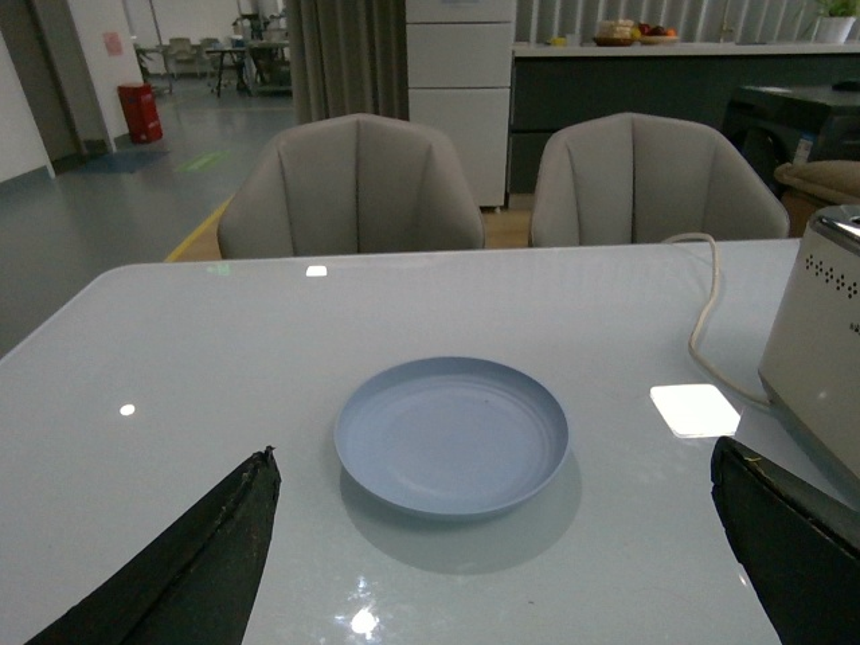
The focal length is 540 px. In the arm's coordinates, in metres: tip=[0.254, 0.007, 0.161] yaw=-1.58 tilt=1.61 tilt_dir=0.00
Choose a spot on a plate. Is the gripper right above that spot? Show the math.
Plate: at (453, 433)
Where the gripper would land: below the picture
Error right in the picture ~ 0.019 m
Error up in the picture ~ 0.299 m
Picture right, in the arm's axes = (cos(yaw), sin(yaw)) = (cos(-1.58), sin(-1.58)) = (-0.009, -1.000)
Picture up, in the arm's axes = (-sin(yaw), cos(yaw)) = (1.000, -0.009)
Move = error right * picture right + error up * picture up = 0.019 * (-0.009, -1.000) + 0.299 * (1.000, -0.009) = (0.299, -0.022) m
New position = tip + move = (0.254, 0.007) + (0.299, -0.022) = (0.553, -0.015) m
Length of the move = sqrt(0.299**2 + (-0.022)**2) = 0.300 m
Lined up (within 0.02 m)? 0.300 >= 0.02, so no
